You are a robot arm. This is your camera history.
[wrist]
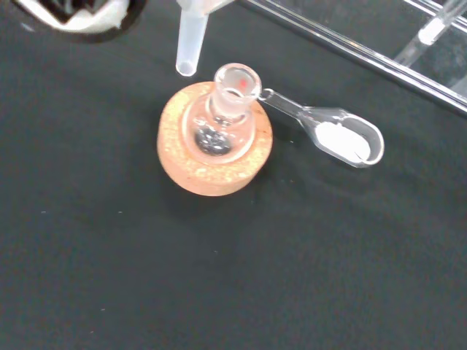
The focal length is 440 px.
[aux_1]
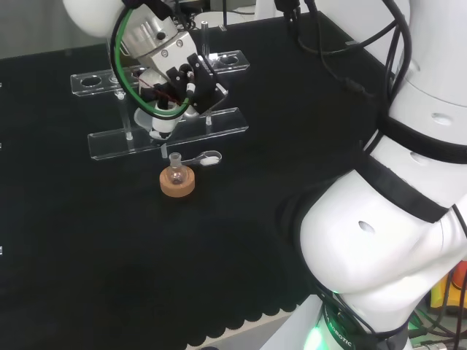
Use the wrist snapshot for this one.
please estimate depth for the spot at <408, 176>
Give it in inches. 14.4
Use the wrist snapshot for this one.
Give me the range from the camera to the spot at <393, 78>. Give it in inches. 15.6
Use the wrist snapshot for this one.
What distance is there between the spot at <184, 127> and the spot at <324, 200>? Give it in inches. 4.8
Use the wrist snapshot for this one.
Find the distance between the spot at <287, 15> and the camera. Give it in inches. 15.4
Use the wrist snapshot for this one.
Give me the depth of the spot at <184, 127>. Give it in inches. 11.7
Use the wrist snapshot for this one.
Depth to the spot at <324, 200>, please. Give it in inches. 13.4
